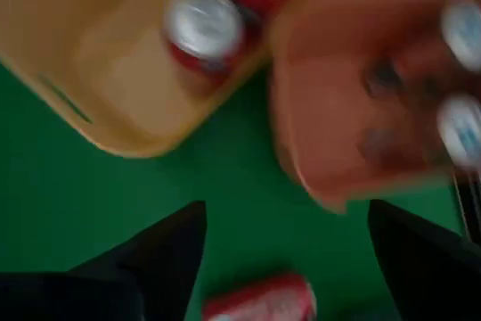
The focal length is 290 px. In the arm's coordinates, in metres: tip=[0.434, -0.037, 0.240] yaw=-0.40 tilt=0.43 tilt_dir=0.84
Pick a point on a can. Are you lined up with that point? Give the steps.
Can: pixel (260, 301)
Going straight down, the gripper lands at: (232, 186)
Error right in the image: about 0.026 m
Error up in the image: about -0.118 m
Image right, in the arm's axes = (cos(yaw), sin(yaw)) = (cos(-0.40), sin(-0.40)) = (0.921, -0.389)
Image up, in the arm's axes = (-sin(yaw), cos(yaw)) = (0.389, 0.921)
Move = error right * image right + error up * image up = 0.026 * (0.921, -0.389) + (-0.118) * (0.389, 0.921) = (-0.022, -0.119) m
Goal = tip + move = (0.434, -0.037) + (-0.022, -0.119) = (0.412, -0.156) m
Length of the move = sqrt((-0.022)^2 + (-0.119)^2) = 0.121 m
Lined up (within 0.02 m)? 0.121 >= 0.02, so no
